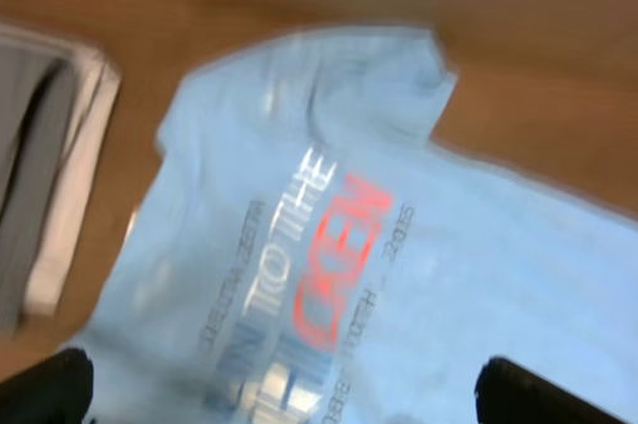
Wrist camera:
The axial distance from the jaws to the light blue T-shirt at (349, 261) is 27.5cm.
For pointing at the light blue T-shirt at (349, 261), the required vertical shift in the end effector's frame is down.
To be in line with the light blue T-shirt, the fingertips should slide 6.0cm right.
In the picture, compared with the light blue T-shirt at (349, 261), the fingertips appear lower.
